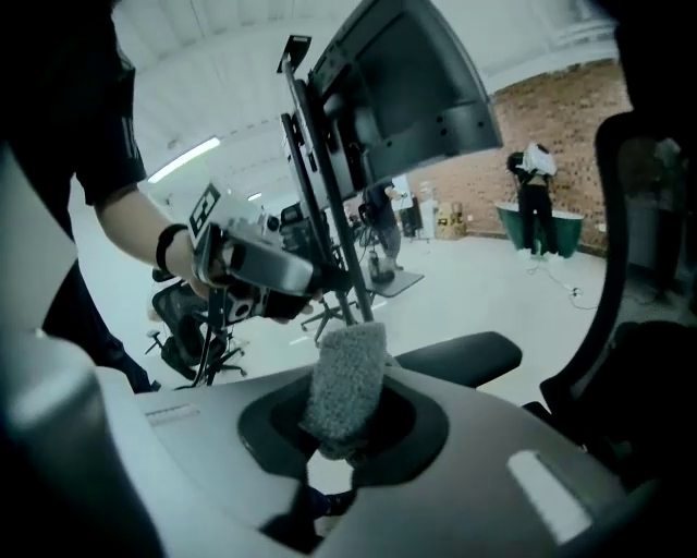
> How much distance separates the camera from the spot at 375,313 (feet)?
The camera is 5.4 feet from the spot at 375,313.
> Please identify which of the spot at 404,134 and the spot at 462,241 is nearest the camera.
Going with the spot at 404,134.
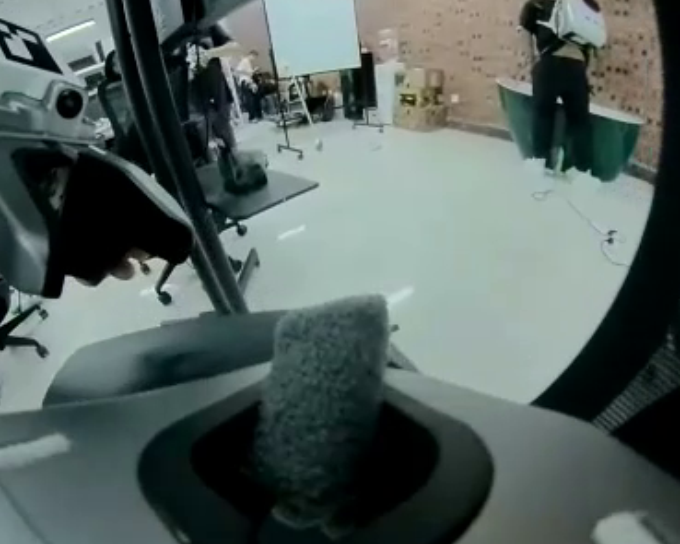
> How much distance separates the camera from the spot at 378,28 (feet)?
The camera is 10.3 feet from the spot at 378,28.
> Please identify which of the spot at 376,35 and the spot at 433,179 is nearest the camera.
Going with the spot at 433,179.
